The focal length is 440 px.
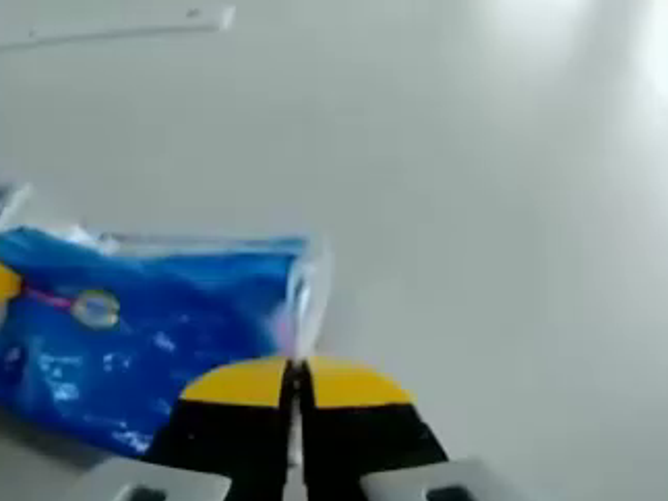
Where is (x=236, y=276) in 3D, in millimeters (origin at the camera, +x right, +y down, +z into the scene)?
(-32, 9, 143)

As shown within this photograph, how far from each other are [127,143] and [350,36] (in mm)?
223

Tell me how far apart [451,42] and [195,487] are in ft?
1.319

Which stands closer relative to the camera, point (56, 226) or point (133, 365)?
point (133, 365)

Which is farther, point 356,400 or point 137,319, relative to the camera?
point 137,319

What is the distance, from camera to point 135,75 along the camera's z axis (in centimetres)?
30.6

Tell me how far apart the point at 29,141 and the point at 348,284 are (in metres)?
0.244

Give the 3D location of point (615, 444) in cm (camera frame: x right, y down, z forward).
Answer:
(12.7, 9.4, 15.5)

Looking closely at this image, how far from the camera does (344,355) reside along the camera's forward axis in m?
0.183

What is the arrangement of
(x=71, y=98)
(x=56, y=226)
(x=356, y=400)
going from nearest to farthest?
(x=356, y=400)
(x=56, y=226)
(x=71, y=98)

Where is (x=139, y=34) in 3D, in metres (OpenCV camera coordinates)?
(-0.187, -0.204, 0.355)

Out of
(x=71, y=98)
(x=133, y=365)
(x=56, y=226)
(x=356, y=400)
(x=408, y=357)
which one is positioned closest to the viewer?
(x=356, y=400)

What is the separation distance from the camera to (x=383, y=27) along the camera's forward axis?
1.235ft

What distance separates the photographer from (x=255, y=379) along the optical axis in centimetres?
9.7

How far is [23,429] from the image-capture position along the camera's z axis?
143 mm

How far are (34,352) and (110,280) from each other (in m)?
0.043

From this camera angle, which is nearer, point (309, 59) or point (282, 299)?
point (282, 299)

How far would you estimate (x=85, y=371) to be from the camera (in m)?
0.134

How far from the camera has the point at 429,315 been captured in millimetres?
196

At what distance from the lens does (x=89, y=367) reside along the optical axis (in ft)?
0.443

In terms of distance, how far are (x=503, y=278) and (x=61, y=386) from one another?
19.9cm

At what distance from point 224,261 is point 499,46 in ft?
1.163

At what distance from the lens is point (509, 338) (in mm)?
190
